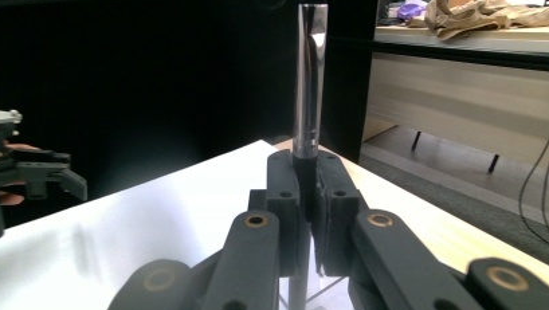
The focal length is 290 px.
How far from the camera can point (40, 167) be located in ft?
1.091

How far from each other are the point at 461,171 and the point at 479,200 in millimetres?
247

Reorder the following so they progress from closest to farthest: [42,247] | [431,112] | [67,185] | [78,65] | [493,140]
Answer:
[67,185]
[42,247]
[78,65]
[493,140]
[431,112]

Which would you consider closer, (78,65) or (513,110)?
(78,65)

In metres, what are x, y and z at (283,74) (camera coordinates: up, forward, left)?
(0.383, 1.390, -0.045)

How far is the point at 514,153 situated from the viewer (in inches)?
45.60

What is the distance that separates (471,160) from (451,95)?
0.518 m

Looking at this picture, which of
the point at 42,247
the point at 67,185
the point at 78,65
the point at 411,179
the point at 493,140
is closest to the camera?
the point at 67,185

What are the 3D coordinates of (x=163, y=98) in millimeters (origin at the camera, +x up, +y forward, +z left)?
(209, 1084, 414)

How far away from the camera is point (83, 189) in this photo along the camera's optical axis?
331 mm

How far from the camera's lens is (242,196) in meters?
0.458

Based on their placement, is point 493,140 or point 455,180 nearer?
point 493,140

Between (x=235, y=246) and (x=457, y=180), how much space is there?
1.694 meters

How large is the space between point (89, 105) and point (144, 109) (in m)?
0.169

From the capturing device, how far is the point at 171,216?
0.434m

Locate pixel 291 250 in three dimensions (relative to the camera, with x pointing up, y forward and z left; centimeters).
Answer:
(-2.7, 8.1, -0.5)

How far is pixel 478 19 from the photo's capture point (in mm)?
1092

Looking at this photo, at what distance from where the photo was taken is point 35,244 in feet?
1.347

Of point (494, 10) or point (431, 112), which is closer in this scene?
point (494, 10)

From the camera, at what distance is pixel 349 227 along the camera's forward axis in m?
0.078

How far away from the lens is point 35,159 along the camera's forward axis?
0.342 meters

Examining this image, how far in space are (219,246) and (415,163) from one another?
60.89 inches

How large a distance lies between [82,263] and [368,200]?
402mm
